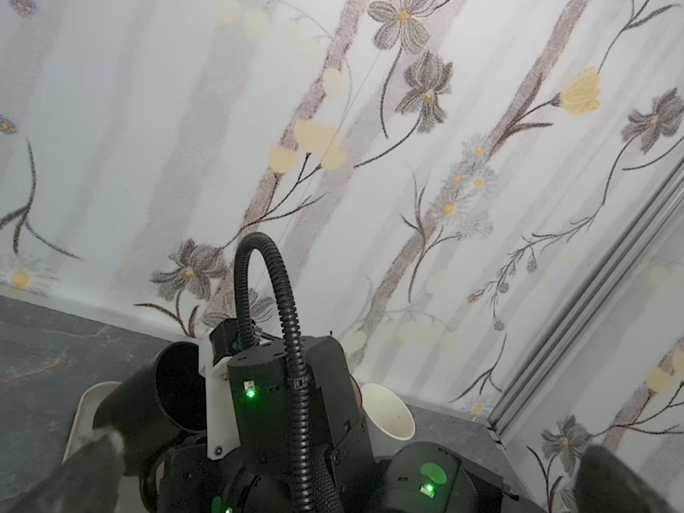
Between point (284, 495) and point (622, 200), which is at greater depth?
point (622, 200)
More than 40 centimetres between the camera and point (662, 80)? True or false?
true
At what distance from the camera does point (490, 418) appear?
100.3 centimetres
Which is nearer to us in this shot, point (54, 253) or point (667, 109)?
point (54, 253)
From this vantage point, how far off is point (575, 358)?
90.7 centimetres
